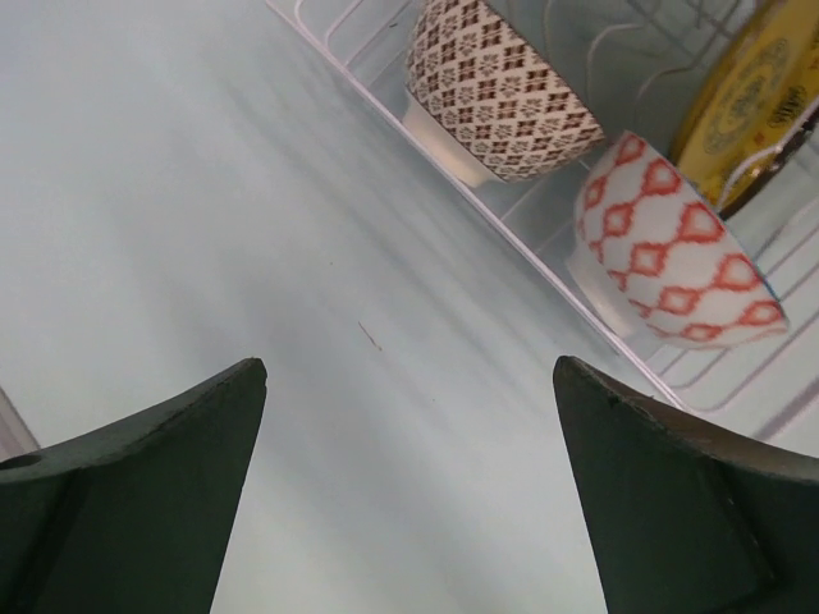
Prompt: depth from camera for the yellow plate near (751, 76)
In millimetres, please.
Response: The depth is 231 millimetres.

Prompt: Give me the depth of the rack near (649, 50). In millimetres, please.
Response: That's 317 millimetres.

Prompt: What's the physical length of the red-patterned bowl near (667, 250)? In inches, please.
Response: Roughly 3.8 inches at its longest.

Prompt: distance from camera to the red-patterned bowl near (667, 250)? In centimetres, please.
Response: It's roughly 19.6 centimetres from the lens.

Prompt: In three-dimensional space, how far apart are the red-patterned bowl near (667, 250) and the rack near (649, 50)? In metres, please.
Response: 0.194 metres or so.

